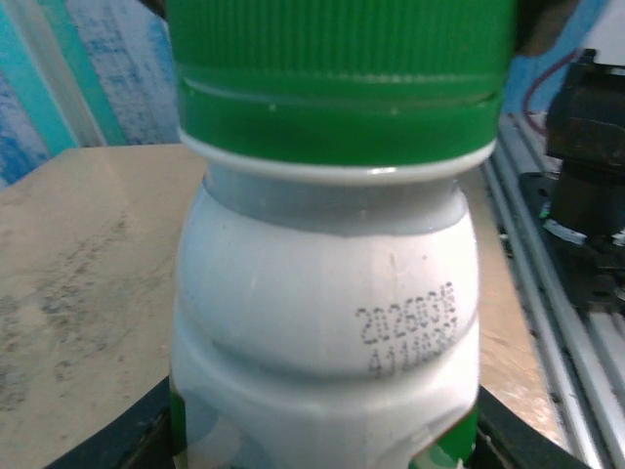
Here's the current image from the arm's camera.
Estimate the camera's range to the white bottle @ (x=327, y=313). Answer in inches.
2.0 in.
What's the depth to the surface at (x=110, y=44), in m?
0.650 m.
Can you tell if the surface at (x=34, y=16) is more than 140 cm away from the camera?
Nope.
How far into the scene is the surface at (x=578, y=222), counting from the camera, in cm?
31.8 cm.
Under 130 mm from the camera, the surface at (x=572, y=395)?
Nope.
